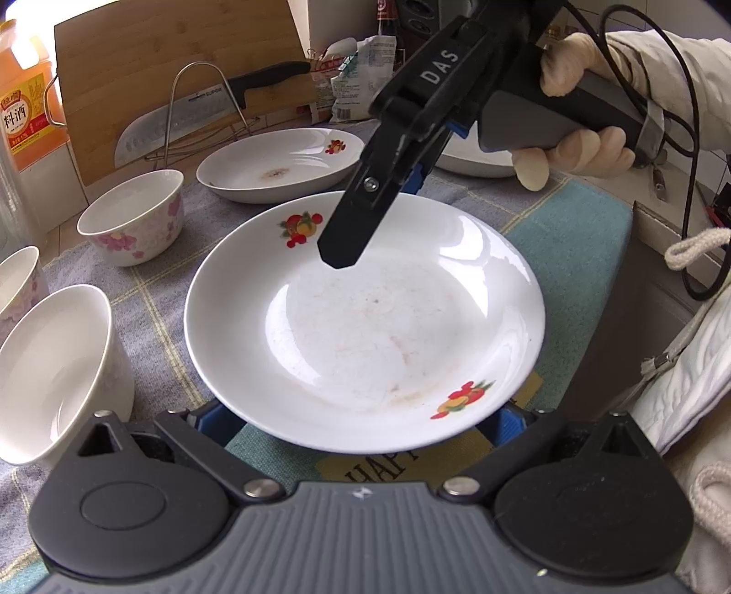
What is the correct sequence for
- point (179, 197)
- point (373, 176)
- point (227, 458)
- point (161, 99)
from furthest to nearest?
point (161, 99) > point (179, 197) > point (373, 176) > point (227, 458)

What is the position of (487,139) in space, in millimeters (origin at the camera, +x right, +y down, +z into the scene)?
(61, -81, 146)

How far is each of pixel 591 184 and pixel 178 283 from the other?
515mm

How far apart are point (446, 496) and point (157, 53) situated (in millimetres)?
505

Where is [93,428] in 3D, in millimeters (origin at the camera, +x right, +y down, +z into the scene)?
(-77, 35, 71)

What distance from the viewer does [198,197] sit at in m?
0.335

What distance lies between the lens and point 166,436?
0.078 m

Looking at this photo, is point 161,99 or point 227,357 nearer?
point 227,357

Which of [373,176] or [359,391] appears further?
[359,391]

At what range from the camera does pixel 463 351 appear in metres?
0.161

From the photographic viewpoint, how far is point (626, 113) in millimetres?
122

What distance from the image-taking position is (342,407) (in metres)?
0.142

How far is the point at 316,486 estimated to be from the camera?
0.061 metres

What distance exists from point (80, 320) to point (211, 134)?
1.205 feet

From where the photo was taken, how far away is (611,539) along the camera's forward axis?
1.36 inches

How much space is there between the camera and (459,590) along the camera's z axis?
1.35 inches

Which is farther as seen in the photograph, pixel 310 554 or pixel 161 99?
pixel 161 99

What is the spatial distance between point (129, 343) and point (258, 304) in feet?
0.352

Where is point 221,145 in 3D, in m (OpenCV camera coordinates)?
(-0.216, -0.244, 0.450)

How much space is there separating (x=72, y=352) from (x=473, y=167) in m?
0.386

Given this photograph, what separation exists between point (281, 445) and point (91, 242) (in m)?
0.222

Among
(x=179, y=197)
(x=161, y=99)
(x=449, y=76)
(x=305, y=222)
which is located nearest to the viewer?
(x=449, y=76)

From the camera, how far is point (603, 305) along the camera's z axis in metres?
0.215
